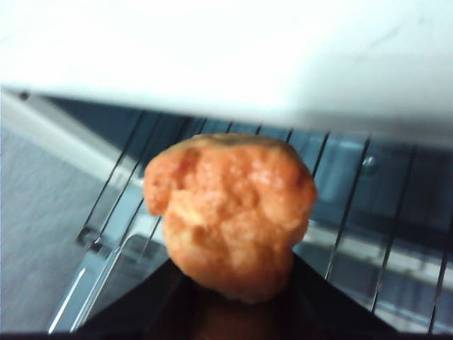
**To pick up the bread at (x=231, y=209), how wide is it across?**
About 4.5 cm.

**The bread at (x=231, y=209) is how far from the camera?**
Maybe 7.9 cm.

